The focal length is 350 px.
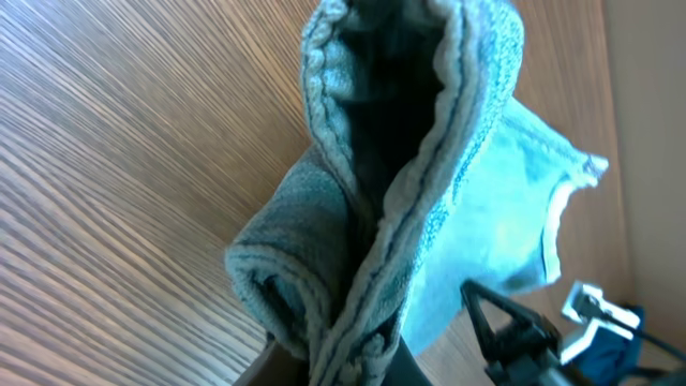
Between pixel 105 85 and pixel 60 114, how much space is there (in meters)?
0.026

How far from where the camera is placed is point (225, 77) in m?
0.209

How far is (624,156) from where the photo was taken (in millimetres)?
534

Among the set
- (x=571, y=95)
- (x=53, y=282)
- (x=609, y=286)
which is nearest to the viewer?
(x=53, y=282)

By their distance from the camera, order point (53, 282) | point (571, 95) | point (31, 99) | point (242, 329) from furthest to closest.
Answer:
point (571, 95), point (242, 329), point (53, 282), point (31, 99)

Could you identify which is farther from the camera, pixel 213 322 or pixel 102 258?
pixel 213 322

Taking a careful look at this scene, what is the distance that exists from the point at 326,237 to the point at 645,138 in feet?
1.977

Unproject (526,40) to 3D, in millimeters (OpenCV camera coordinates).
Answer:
(184, -155, 347)

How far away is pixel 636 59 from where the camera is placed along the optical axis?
0.422m

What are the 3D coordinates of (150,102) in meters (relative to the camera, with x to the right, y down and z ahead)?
(-0.107, -0.051, 0.192)

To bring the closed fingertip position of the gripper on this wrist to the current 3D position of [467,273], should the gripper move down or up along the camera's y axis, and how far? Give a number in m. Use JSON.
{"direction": "down", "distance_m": 0.055}

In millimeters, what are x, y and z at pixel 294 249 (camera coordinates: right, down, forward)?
(-10, 11, 72)

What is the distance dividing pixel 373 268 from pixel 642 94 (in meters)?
0.558

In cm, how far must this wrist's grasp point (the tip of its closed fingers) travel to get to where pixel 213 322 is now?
18.7

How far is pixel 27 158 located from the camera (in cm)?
17.1

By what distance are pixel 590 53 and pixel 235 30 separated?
1.394 ft

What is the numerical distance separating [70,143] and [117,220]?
4.8 centimetres

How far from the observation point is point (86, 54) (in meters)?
0.172

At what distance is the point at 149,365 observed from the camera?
9.12 inches

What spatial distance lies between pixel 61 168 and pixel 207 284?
0.110 metres

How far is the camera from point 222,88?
0.690 ft

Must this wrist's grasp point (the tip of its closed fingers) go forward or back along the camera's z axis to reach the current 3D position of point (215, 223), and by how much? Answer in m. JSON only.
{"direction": "forward", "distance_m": 0.135}

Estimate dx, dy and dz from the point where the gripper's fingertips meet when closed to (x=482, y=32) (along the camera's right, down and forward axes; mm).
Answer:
(27, -64, -31)

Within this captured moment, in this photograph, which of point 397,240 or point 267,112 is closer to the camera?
point 397,240

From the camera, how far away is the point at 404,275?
0.069 m

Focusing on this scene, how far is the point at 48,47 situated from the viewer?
0.164 metres

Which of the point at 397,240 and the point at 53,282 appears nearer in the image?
the point at 397,240
